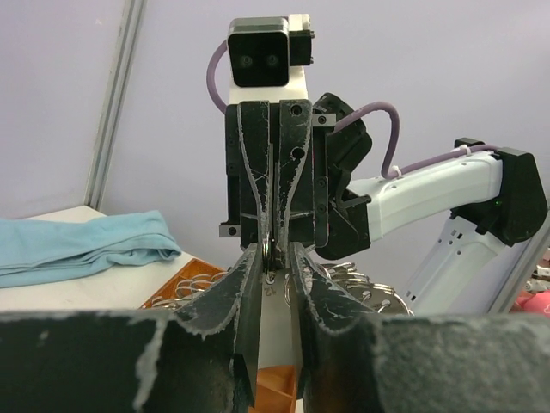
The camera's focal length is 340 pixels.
Prompt: Depth of the surface at (284, 237) from the viewer? Reply in plain English.
Response: The distance between the camera and the surface at (284, 237) comes out to 16.3 cm.

Prompt: Along the viewing direction, how far away is the surface at (426, 118)? Reply in plain English.
Response: The surface at (426, 118) sits 70.4 cm from the camera.

Prompt: Which one is farther, camera-wise: the surface at (119, 203) or the surface at (61, 22)? Reply in plain English.
Response: Depth comparison of the surface at (119, 203) and the surface at (61, 22): the farther is the surface at (119, 203).

Prompt: Is the surface at (210, 17) more remote from the camera than the surface at (330, 233)? (yes/no)
Response: Yes.

Prompt: What's the depth of the surface at (82, 43) in this frame? Reply in plain English.
Response: In this image, the depth of the surface at (82, 43) is roughly 71.3 cm.

Prompt: Any idea how far the surface at (426, 118) is from the surface at (82, 43)? Reply in plain English.
Response: The straight-line distance between the surface at (426, 118) and the surface at (82, 43) is 75.1 cm.

Prompt: Length of the straight line joining the surface at (284, 237) and the surface at (330, 233)? Reply in plain English.
Response: The direct distance between the surface at (284, 237) and the surface at (330, 233) works out to 16.6 cm.

